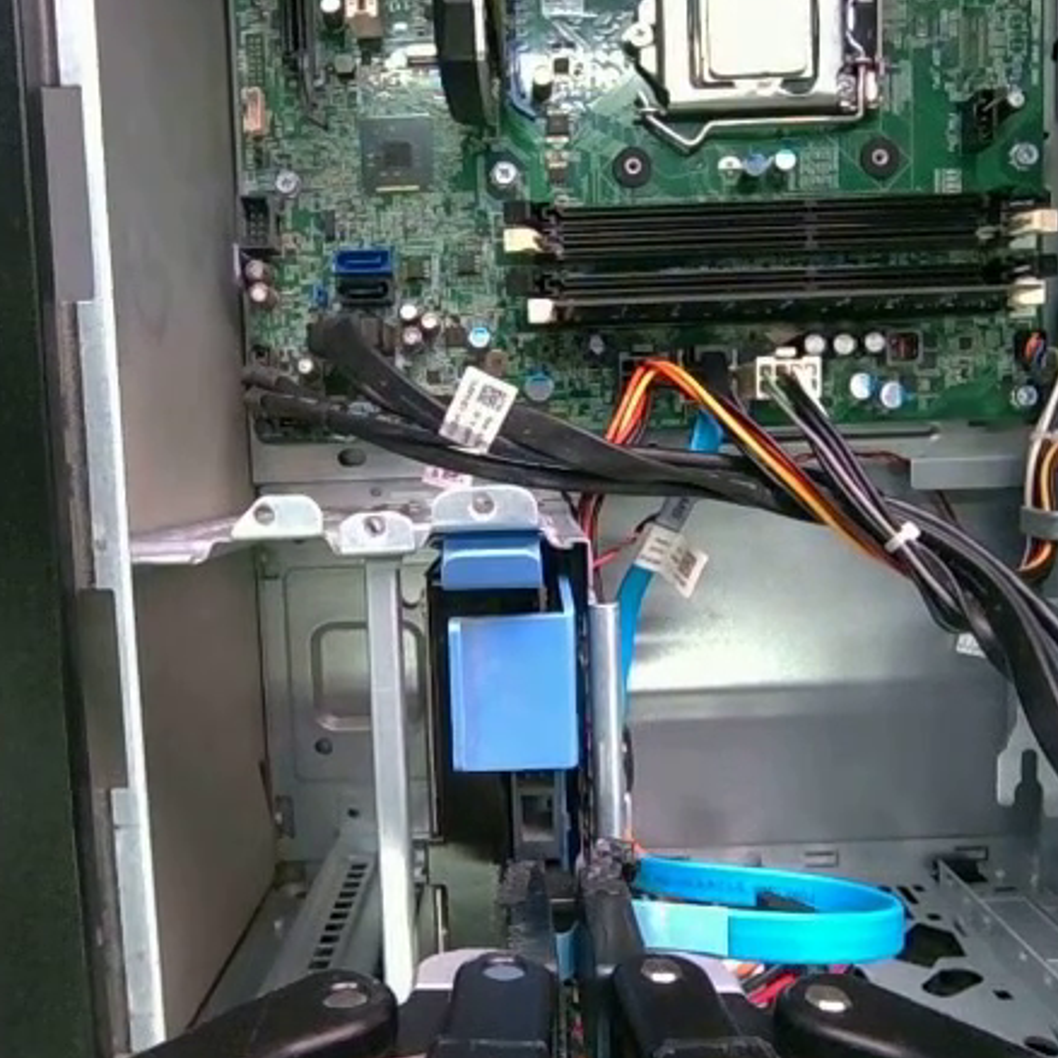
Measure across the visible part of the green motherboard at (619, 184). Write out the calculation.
Physical size ≈ 24.3 cm
Edge pixels: (239, 184), (1039, 184)
Size in the image = 1039 - 239 = 800 px
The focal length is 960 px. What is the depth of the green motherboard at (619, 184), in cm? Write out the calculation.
Distance = focal length * physical size / size in the image = 960 * 24.3 / 800 = 29.2 cm
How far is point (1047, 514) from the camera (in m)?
0.269
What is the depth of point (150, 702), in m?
0.211
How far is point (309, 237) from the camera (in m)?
0.291
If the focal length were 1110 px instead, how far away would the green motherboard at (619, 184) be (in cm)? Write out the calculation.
Distance = focal length * physical size / size in the image = 1110 * 24.3 / 800 = 33.7 cm
